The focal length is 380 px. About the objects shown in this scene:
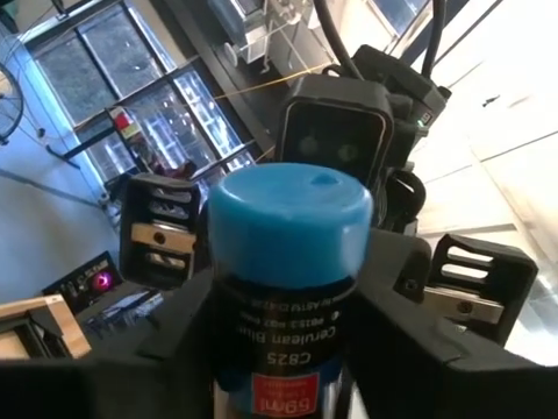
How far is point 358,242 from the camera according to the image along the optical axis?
72 mm

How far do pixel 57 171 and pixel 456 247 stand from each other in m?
4.067

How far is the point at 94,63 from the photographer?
171.81 inches

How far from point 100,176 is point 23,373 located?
4573 millimetres

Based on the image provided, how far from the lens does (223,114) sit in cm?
456.6

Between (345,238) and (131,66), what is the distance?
504.6 centimetres

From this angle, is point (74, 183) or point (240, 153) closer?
point (74, 183)

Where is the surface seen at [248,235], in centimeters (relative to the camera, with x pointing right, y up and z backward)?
(-0.6, -0.5, -6.7)

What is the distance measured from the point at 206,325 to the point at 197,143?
180.95 inches

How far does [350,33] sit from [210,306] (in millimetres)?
3601

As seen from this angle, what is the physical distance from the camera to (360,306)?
0.284 feet

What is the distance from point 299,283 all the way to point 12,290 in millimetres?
2393

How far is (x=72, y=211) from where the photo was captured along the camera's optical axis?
330.5 cm

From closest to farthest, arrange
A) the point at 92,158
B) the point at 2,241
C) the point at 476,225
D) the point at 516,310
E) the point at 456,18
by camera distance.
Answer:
the point at 516,310 → the point at 456,18 → the point at 2,241 → the point at 476,225 → the point at 92,158

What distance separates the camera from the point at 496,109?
2.567 metres

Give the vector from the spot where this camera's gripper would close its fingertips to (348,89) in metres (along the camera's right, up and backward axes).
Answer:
(0.029, 0.074, -0.061)

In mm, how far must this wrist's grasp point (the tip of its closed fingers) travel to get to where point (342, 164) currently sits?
81

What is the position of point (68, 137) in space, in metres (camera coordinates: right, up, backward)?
(-2.410, 0.817, -4.114)

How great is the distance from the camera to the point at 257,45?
4372 millimetres

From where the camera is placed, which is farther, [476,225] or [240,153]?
[240,153]

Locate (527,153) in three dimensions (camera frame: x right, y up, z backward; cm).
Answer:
(159.6, 36.4, -254.7)

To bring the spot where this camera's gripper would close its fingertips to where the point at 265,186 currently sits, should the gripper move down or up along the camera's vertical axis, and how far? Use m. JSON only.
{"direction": "up", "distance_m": 0.025}

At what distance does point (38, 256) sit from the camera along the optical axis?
2346 mm

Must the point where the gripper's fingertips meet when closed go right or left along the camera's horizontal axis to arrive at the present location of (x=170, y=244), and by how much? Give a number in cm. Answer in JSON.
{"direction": "left", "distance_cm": 5.6}

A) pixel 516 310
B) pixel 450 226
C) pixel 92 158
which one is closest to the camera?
pixel 516 310

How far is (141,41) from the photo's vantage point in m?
4.494
